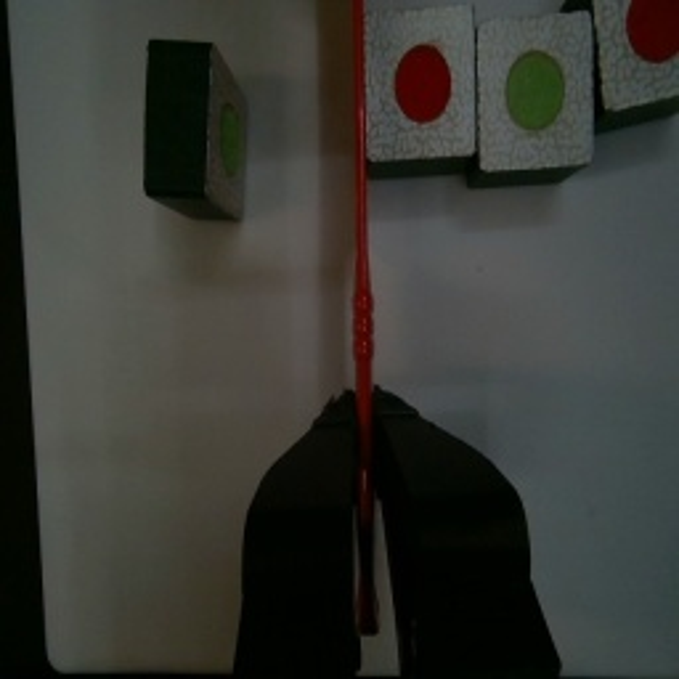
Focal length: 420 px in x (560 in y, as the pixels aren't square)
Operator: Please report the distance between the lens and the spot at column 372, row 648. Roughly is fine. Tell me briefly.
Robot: About 6 inches.
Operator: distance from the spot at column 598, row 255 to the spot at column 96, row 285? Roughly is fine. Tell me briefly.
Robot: Somewhere around 8 inches.
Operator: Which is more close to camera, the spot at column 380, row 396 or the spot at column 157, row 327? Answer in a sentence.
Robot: I'd say the spot at column 380, row 396.
